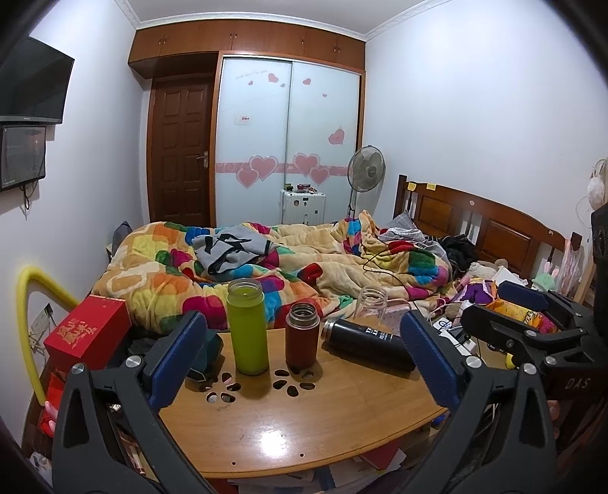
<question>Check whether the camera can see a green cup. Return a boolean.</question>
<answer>True</answer>
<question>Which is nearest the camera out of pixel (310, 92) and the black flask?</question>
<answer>The black flask.</answer>
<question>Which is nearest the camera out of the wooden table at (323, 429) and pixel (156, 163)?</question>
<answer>The wooden table at (323, 429).</answer>
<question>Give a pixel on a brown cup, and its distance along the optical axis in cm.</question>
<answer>(303, 336), 38 cm</answer>
